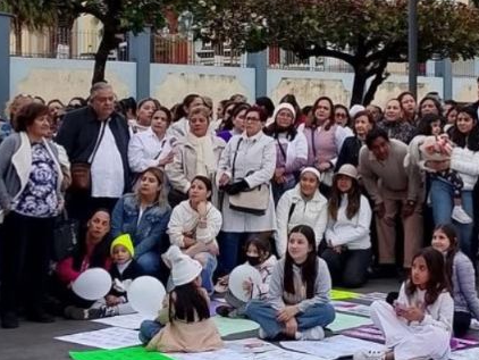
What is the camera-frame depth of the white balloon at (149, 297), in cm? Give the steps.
Edge pixels: (147, 275), (147, 318)
Physical size across the line of sight ≈ 32.7 cm
Size in pixels = 318 - 275 = 43 px
Focal length ≈ 1090 px
Depth = focal length * physical size / size in pixels = 1090 * 32.7 / 43 = 828.9 cm
